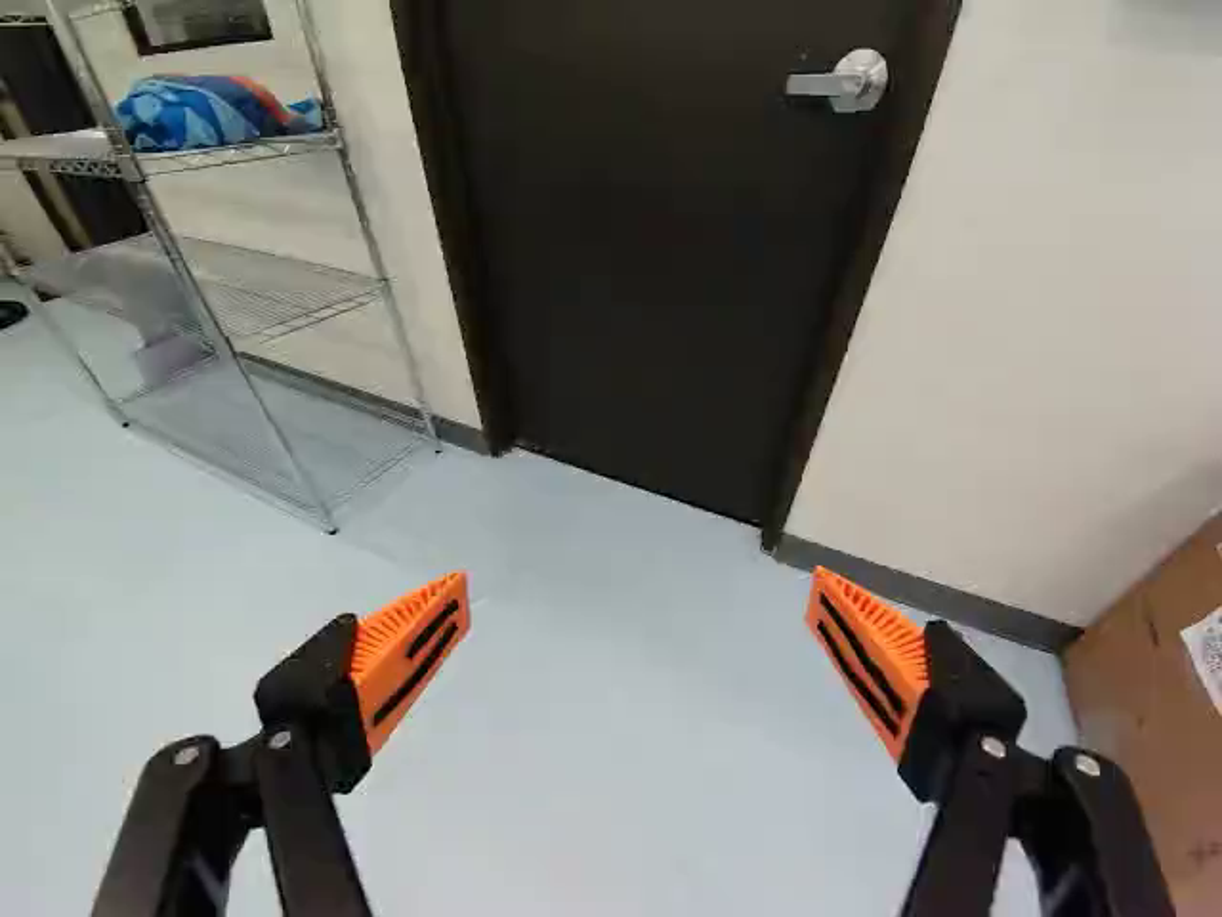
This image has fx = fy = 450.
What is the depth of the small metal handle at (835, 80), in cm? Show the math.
True size ≈ 14.4 cm
Opposite edges: (787, 80), (886, 80)
Apparent size = 886 − 787 = 99 px
Distance from the camera = focal length × true size / apparent size = 450 × 14.4 / 99 = 65.5 cm
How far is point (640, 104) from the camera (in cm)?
82.8
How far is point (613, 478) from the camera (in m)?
1.460
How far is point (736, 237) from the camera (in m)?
0.891
